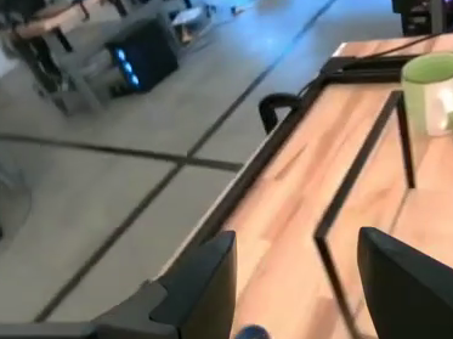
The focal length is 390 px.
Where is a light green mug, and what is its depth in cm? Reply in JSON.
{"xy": [434, 74], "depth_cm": 57.0}
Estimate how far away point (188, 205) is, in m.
2.108
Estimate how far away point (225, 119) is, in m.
2.708
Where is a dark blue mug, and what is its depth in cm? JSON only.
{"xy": [253, 333], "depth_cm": 37.2}
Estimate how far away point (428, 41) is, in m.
0.815
